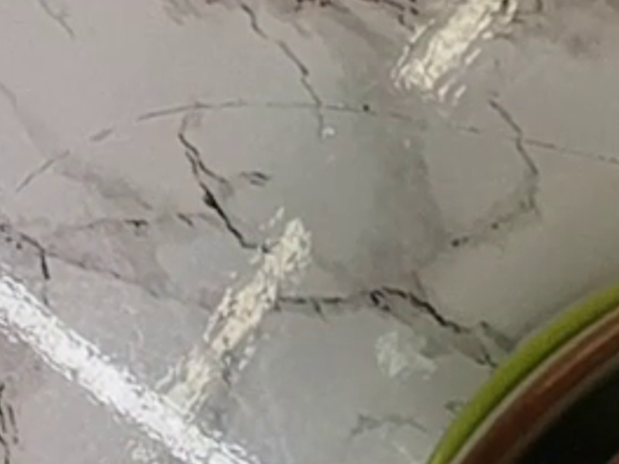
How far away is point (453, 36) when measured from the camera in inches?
5.85

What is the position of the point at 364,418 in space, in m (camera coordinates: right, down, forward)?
(0.011, 0.037, 0.159)

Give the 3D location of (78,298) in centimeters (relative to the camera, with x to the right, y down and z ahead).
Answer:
(-4.8, 1.3, 16.2)

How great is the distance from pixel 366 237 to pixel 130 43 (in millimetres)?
60

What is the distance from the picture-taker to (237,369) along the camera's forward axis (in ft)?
0.53

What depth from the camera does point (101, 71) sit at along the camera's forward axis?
0.16 m

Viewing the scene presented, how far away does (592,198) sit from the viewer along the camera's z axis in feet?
0.49

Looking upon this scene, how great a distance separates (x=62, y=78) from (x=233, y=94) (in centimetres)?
3.6

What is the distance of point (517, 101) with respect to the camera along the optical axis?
14.9 cm

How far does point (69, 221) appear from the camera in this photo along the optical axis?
0.525 feet

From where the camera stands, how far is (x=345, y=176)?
0.504 feet

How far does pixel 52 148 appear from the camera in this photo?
159 mm

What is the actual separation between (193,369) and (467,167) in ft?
0.22

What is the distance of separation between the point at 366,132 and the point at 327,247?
2.3 cm

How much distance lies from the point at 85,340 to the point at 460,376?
0.08 metres

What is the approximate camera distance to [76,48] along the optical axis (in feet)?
0.51

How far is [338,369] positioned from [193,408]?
0.03 m

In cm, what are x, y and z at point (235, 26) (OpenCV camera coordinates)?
(-1.5, -3.9, 15.2)
